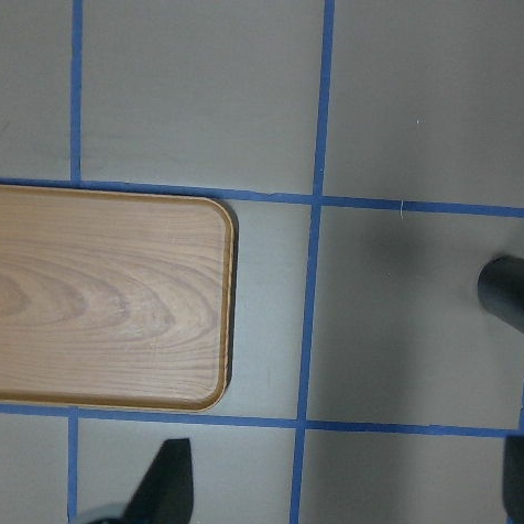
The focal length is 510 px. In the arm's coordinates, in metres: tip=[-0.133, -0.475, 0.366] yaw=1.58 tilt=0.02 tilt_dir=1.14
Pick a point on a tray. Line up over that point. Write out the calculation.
Tray: at (93, 296)
Spot straight below the gripper: (309, 280)
Offset right in the picture ≈ -0.223 m
Offset up in the picture ≈ -0.014 m
Picture right, in the arm's axes = (cos(yaw), sin(yaw)) = (cos(1.58), sin(1.58)) = (-0.009, 1.000)
Picture up, in the arm's axes = (-sin(yaw), cos(yaw)) = (-1.000, -0.009)
Move = offset right × picture right + offset up × picture up = -0.223 × (-0.009, 1.000) + (-0.014) × (-1.000, -0.009) = (0.016, -0.223) m
New position = tip + move = (-0.133, -0.475) + (0.016, -0.223) = (-0.117, -0.698) m
Distance to move = √(0.016² + (-0.223)²) = 0.224 m
Lined up to begin with (within 0.02 m)? 0.224 ≥ 0.02, so no
